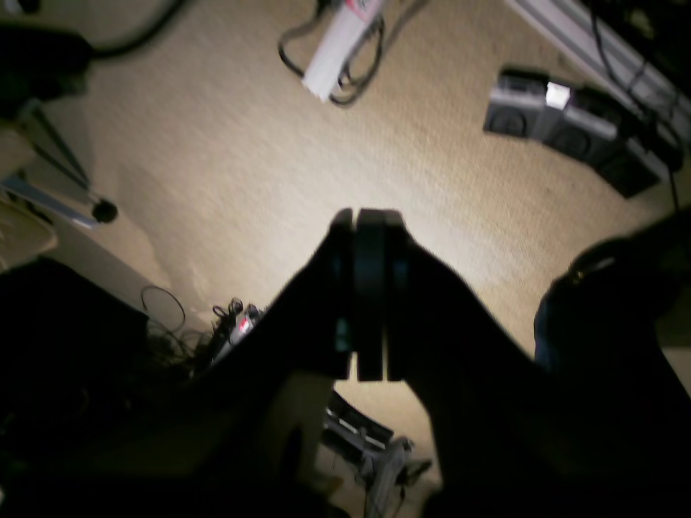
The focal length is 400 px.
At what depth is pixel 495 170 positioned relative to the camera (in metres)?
0.349

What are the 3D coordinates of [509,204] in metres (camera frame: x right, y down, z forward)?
(0.157, -0.052, 0.365)

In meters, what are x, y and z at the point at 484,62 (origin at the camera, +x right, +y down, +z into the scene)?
(0.110, -0.155, 0.303)

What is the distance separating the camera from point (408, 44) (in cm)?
31.7

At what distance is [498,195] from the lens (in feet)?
1.191

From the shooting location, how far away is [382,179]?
402 millimetres

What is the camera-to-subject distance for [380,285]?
0.089 metres

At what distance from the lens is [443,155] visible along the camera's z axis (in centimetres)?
36.1

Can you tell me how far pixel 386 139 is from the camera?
37.5cm

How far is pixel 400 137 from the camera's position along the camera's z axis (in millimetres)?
368

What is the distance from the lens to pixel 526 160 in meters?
0.334

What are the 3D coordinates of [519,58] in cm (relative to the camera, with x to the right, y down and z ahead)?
(13.3, -15.3, 29.1)
